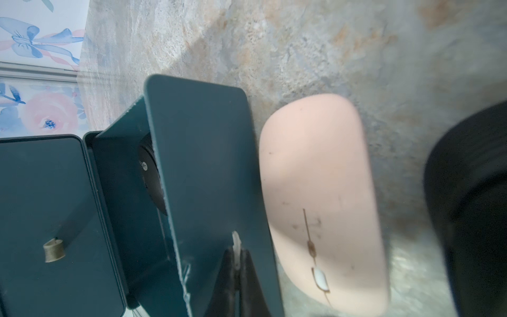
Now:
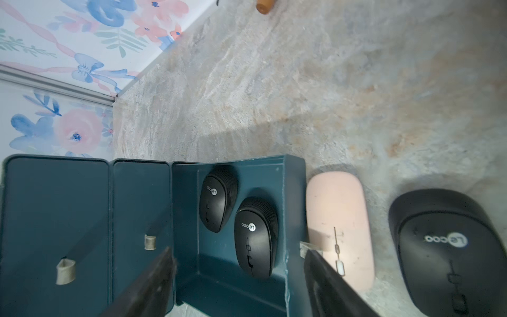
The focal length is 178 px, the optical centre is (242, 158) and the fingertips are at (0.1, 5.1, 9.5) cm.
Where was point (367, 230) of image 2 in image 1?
[370, 210]
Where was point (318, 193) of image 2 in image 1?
[275, 147]
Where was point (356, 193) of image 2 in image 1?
[345, 134]
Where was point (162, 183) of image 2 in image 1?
[71, 165]
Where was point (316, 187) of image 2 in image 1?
[272, 137]
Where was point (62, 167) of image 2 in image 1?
out of view
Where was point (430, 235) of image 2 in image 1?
out of view
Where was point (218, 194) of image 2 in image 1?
[151, 169]
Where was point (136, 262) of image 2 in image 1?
[37, 281]
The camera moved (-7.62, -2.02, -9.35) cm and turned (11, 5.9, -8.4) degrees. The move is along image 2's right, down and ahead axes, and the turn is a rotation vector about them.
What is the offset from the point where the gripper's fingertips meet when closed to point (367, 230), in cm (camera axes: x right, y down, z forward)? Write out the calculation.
Match in image 1: (370, 210)
Lens distortion: small, but non-square pixels can throw off triangulation
Estimated depth ≈ 16.7 cm
Right of the camera ≈ 11.8 cm
Down from the camera ≈ 6.3 cm
From the fingertips = (right, down, depth) - fingertips = (11.8, 6.3, 16.7) - (0.1, 5.1, 9.5) = (11.7, 1.2, 7.2) cm
Between the fingers? no
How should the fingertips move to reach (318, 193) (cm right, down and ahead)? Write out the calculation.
Match in image 1: (275, 147)
Lens distortion: small
With the camera's turn undone = (275, 147) rotated by (-11, -5.9, 8.4) degrees = (255, 185)
Disparity in x = 255 - 318 = -63 px
Pixels from centre = 255 - 242 = 13 px
Depth = (focal length × move right - pixels from centre × move ahead) / disparity = (178 × (-7.62) - 13 × (-9.35)) / (-63) = (-1356.36 - (-121.55)) / (-63) = -1234.81 / (-63) = 19.6 cm
Right of the camera ≈ 8.5 cm
Down from the camera ≈ 3.6 cm
From the fingertips = (right, down, depth) - fingertips = (8.5, 3.6, 19.6) - (0.1, 5.1, 9.5) = (8.4, -1.5, 10.1) cm
Between the fingers? no
